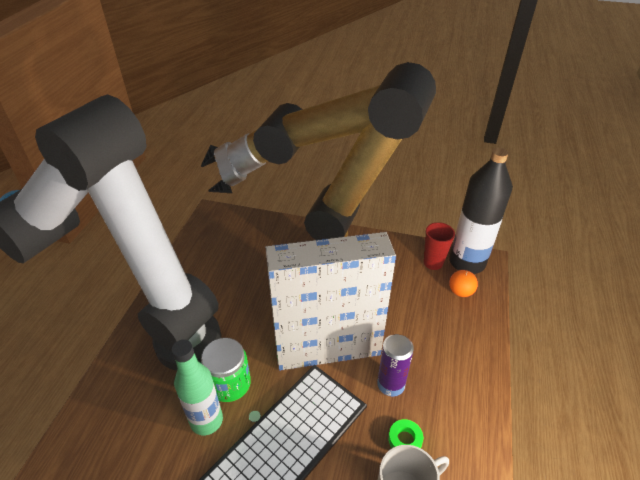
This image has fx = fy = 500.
* **the surface at 1,236 distance to camera:** 80.7 cm
* **the surface at 268,310 distance to camera:** 108.8 cm
* **the surface at 239,131 distance to camera:** 283.6 cm
* **the surface at 230,306 distance to camera:** 109.6 cm
* **the jar @ 227,368 distance to camera:** 87.1 cm
* **the bottle @ 196,390 distance to camera:** 78.9 cm
* **closest to lens, the surface at 255,342 or the box @ 330,298:** the box @ 330,298
* **Distance (the bottle @ 196,390, the can @ 394,364):** 33.5 cm
